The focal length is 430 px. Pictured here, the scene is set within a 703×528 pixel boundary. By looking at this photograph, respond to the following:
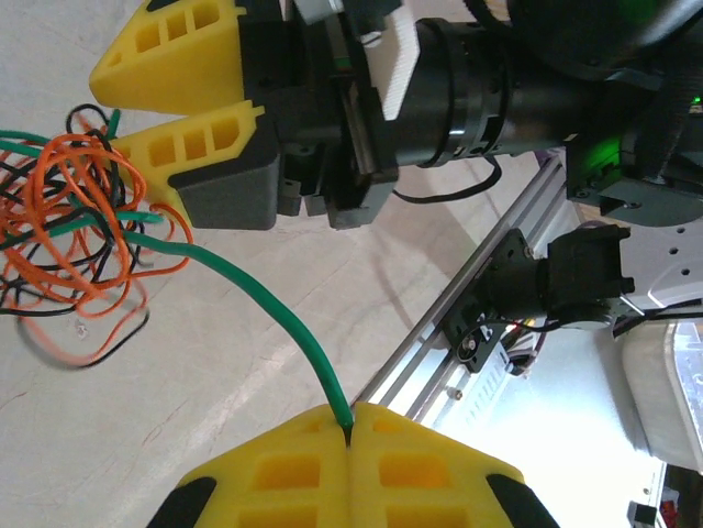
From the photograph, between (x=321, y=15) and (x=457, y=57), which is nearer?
(x=321, y=15)

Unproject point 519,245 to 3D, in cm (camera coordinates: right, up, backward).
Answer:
(21.4, 2.4, -52.9)

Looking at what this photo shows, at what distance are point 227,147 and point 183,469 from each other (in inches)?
7.96

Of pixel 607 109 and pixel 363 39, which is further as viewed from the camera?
pixel 607 109

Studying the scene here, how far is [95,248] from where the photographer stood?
240 mm

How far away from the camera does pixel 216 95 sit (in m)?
0.178

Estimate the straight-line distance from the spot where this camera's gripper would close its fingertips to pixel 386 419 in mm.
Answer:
15

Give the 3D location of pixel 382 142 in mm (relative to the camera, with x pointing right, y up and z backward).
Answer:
(12, 40, -140)

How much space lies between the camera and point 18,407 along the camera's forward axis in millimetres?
210

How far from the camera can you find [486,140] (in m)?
0.180

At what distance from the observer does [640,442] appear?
711 mm

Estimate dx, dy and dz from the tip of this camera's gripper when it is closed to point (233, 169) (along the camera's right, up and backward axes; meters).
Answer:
(-0.036, 0.066, -0.044)

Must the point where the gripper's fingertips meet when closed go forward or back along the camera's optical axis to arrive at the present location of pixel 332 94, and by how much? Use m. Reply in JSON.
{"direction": "forward", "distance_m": 0.047}

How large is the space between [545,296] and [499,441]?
16.7cm

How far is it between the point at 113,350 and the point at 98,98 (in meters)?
0.139

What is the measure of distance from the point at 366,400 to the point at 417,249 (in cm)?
15.2

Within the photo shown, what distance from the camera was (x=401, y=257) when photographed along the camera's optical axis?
404 mm

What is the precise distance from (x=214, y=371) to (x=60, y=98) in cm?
18.3

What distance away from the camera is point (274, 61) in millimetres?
151

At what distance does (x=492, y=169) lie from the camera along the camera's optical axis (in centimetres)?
53.2

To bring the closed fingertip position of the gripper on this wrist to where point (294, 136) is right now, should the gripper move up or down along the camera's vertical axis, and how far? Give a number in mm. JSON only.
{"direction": "up", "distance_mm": 76}

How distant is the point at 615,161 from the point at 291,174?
13.1cm

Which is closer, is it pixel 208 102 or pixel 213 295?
pixel 208 102

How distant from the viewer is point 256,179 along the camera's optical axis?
5.57 inches

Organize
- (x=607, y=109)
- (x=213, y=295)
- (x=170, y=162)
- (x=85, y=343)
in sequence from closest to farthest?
(x=170, y=162) < (x=607, y=109) < (x=85, y=343) < (x=213, y=295)

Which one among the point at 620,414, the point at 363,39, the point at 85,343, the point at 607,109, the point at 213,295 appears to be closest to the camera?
the point at 363,39

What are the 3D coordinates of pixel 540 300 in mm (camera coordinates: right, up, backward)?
(192, -35, -421)
